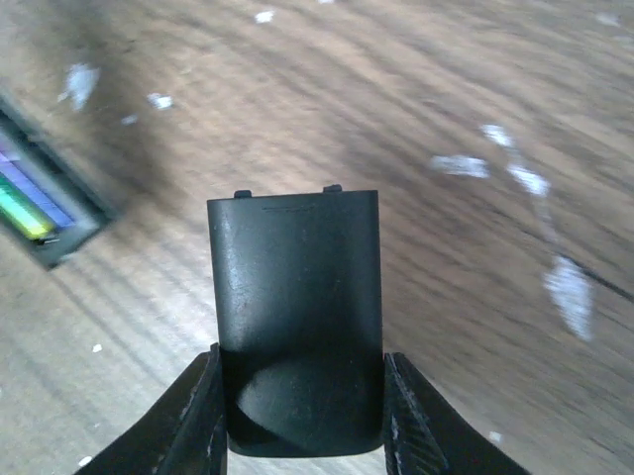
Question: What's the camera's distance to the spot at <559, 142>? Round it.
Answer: It's about 11cm away.

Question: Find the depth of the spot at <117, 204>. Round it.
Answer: 16cm from the camera.

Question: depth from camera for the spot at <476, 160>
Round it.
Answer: 12cm, roughly.

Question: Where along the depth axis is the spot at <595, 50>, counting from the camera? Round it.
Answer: The depth is 11cm.

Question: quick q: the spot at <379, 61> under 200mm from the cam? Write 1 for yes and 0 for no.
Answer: 1

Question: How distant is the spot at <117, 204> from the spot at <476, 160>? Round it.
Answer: roughly 14cm

